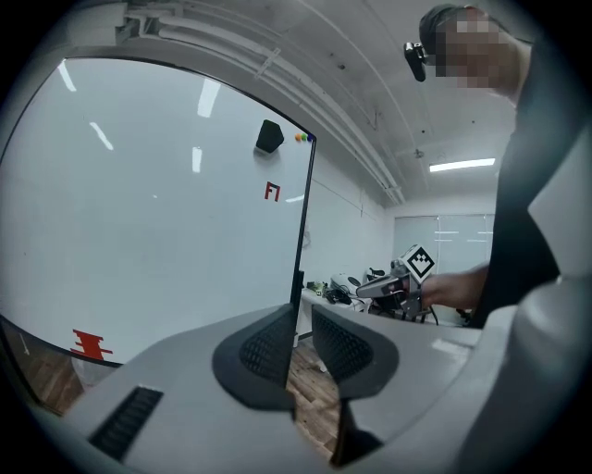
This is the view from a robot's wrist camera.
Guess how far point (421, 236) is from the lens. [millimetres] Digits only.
2652
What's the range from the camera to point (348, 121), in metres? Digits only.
1.345
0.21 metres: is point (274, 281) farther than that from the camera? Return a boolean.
True
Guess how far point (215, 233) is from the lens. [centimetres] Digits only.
32.8
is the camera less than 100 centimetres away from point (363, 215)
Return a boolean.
False
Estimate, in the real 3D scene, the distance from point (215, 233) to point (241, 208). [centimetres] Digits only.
9.8
